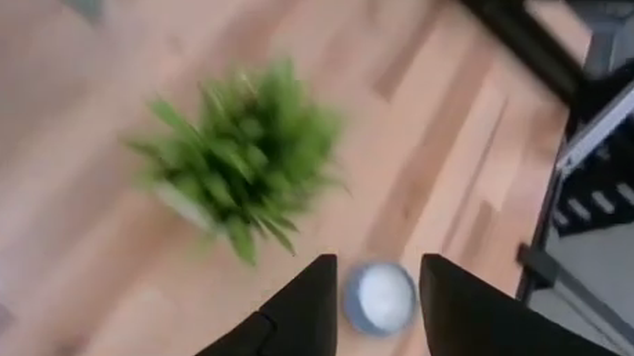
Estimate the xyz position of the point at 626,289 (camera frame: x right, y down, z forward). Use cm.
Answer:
(142.7, 51.1, 194.4)

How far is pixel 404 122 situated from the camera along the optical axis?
0.485m

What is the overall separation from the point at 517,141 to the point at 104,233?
478mm

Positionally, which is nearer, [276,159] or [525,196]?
[276,159]

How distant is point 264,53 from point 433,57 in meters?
0.219

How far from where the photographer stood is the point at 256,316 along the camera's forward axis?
73mm

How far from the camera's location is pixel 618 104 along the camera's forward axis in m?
0.567

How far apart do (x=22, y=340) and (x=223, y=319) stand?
0.413 ft

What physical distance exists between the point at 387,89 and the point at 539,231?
9.91 inches

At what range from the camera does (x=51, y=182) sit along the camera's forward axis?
1.058 ft

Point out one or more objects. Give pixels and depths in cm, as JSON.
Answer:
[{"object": "tealight bowl", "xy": [379, 298], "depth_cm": 36.5}]

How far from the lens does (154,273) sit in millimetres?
329

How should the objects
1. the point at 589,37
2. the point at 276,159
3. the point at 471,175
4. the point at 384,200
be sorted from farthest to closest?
the point at 589,37 → the point at 471,175 → the point at 384,200 → the point at 276,159

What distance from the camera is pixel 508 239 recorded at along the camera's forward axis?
49.4cm

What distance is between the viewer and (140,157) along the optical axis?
0.354m

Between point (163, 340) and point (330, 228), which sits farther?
point (330, 228)

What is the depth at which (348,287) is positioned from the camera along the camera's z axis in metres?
0.372

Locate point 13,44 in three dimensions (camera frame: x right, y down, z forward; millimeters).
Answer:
(-224, -98, 345)
